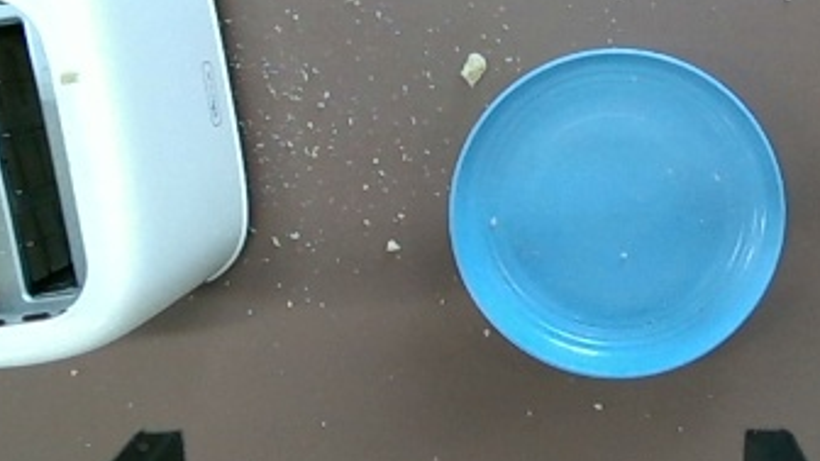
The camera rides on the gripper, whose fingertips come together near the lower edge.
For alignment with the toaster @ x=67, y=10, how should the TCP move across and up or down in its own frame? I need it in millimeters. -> Shift 198 mm to the left and 76 mm up.
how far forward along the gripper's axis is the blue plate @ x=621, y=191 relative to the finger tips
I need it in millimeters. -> Estimated 410 mm.
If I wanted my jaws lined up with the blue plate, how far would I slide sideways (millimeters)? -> Looks like 66 mm to the right.
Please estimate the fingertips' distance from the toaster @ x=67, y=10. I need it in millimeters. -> 341 mm from the fingertips.
